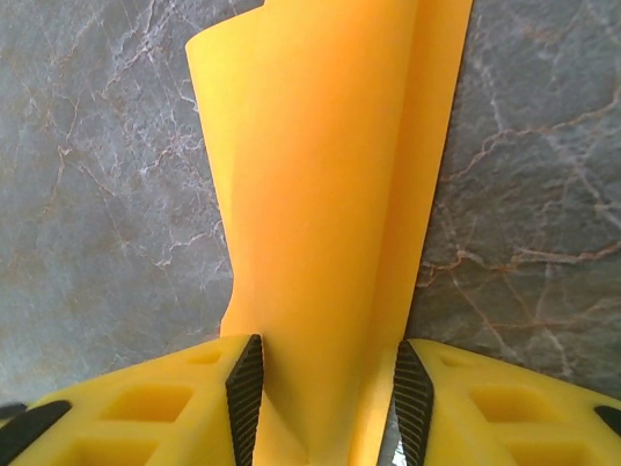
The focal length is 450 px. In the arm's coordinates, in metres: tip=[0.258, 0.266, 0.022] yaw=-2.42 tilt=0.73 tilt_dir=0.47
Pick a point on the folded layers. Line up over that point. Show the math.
Folded layers: pixel (327, 142)
Where the gripper would land: (336, 352)
Offset right in the picture ≈ -0.003 m
Offset up in the picture ≈ 0.044 m
Picture right, in the arm's axes = (cos(yaw), sin(yaw)) = (cos(-2.42), sin(-2.42)) = (-0.751, -0.661)
Picture up, in the arm's axes = (-sin(yaw), cos(yaw)) = (0.661, -0.751)
Move = offset right * picture right + offset up * picture up = -0.003 * (-0.751, -0.661) + 0.044 * (0.661, -0.751) = (0.031, -0.031) m
New position = tip + move = (0.258, 0.266) + (0.031, -0.031) = (0.289, 0.235) m
Distance to move = sqrt(0.031^2 + (-0.031)^2) = 0.044 m
Lined up before moving (within 0.02 m)? 0.044 >= 0.02, so no
